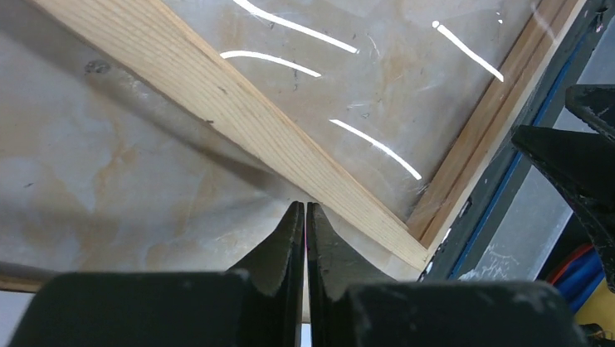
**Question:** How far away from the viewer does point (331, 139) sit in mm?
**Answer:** 169

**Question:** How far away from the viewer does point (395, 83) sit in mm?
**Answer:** 184

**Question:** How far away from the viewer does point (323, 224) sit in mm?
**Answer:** 117

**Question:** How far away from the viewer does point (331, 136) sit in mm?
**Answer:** 168

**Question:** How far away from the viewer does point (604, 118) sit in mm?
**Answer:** 174

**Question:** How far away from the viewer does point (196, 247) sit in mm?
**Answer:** 141

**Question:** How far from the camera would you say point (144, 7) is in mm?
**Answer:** 90

